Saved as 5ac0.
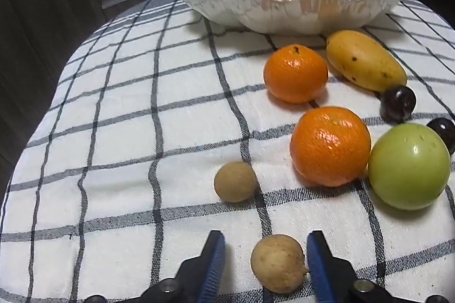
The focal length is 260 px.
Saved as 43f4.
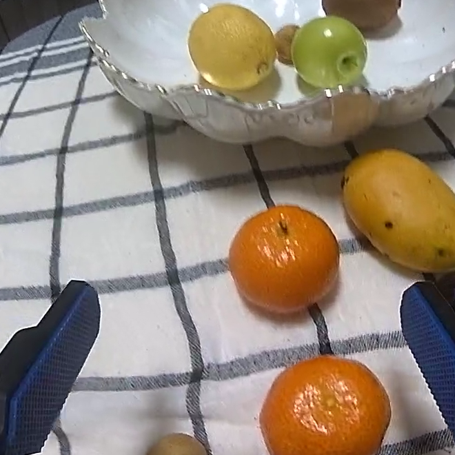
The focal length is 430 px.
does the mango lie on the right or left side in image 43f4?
Right
